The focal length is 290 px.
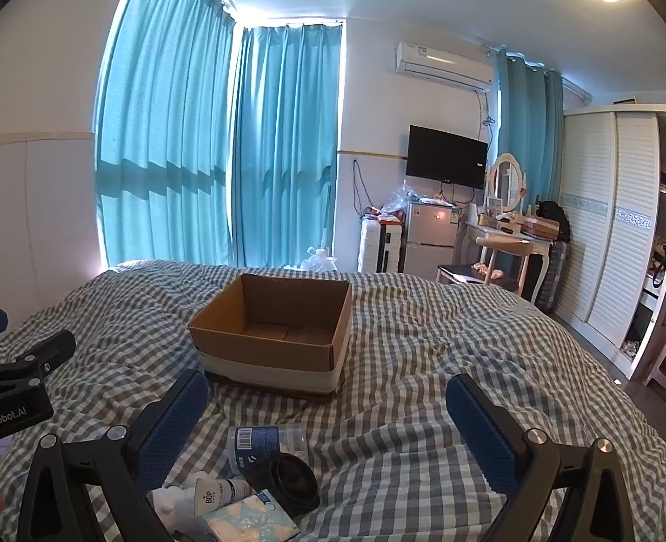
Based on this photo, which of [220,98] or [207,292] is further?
[220,98]

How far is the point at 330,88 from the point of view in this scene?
84.14 inches

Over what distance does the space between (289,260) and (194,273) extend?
1816mm

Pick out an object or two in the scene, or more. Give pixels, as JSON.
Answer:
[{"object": "clear jar", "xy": [265, 445]}]

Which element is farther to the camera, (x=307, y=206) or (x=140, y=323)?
(x=307, y=206)

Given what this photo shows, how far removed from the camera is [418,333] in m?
0.550

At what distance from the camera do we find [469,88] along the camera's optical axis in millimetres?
1996

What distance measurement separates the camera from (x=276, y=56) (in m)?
2.005

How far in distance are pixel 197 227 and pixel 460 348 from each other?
5.857 feet

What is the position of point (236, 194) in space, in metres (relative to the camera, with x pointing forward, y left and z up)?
(2.336, 0.837, 0.674)

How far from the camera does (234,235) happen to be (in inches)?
96.22

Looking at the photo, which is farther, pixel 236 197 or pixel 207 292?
pixel 236 197

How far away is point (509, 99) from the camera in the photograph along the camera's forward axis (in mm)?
1957

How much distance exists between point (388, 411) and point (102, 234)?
1.137 m

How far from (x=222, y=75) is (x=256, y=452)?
2392mm

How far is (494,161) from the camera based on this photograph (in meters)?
2.171

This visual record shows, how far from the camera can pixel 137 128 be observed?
3.297 feet

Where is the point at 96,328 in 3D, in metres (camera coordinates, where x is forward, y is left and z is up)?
(0.452, 0.507, -0.112)
